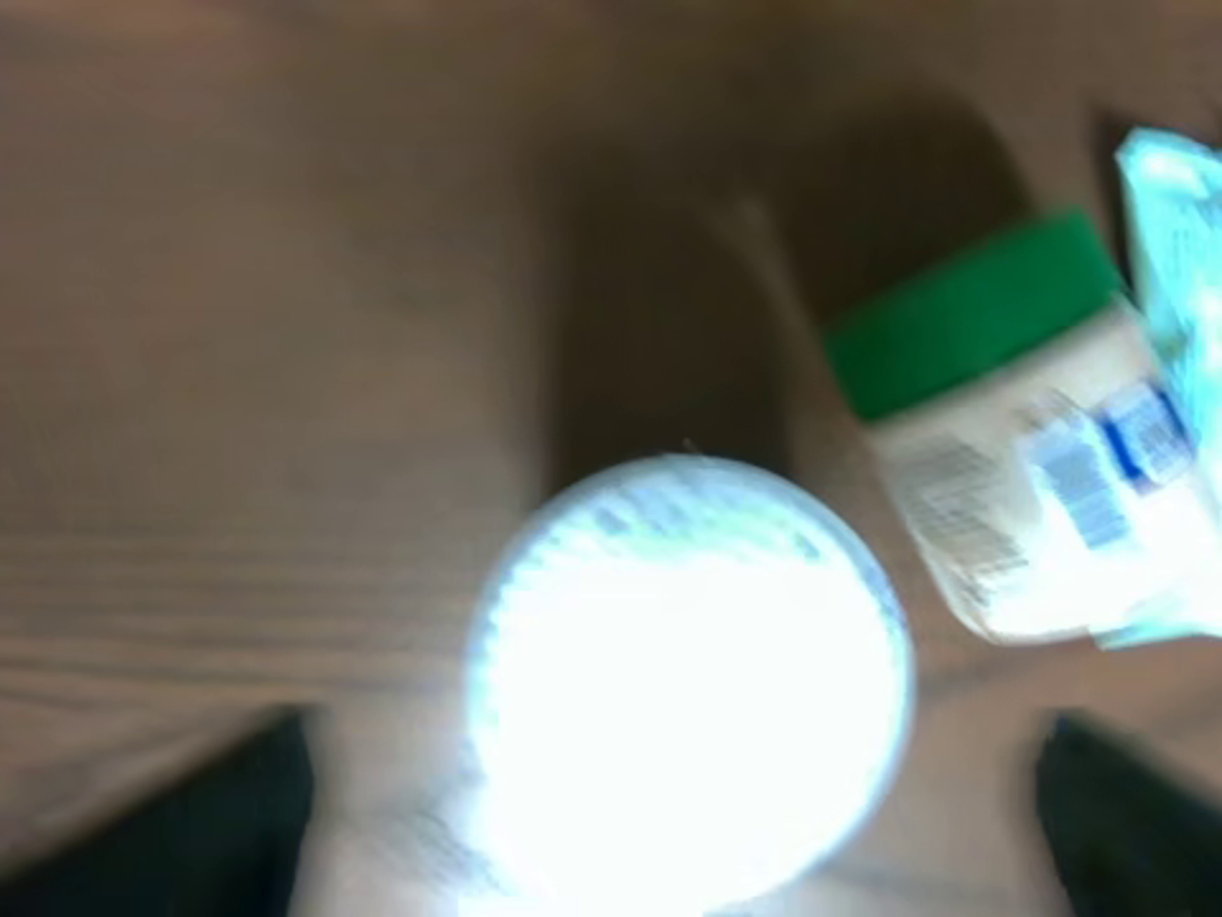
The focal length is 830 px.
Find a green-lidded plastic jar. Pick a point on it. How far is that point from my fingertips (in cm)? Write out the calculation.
Where the fingertips would meet: at (660, 753), depth ≈ 9.5 cm
Green-lidded plastic jar: at (994, 360), depth ≈ 16.5 cm
Ahead = object depth - fingertip depth = 16.5 - 9.5 = 7.0 cm
Right of the fingertips ≈ 6.6 cm
Down from the fingertips ≈ -5.4 cm
Total distance = √(ahead² + right² + down²) = √(7.0² + 6.6² + (-5.4)²) = 11.0 cm
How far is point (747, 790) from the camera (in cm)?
14.3
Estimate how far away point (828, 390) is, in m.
0.230
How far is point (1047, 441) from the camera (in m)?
0.164
